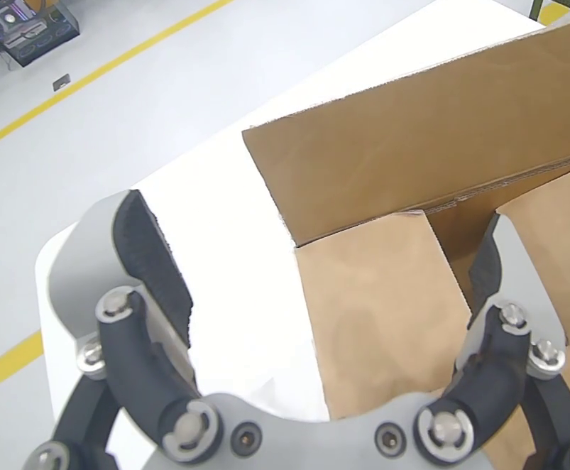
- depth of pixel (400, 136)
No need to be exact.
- Approximately 25 cm.
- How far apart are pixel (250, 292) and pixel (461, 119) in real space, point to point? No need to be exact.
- Approximately 32 cm.
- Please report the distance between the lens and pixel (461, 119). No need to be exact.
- Approximately 24 cm.
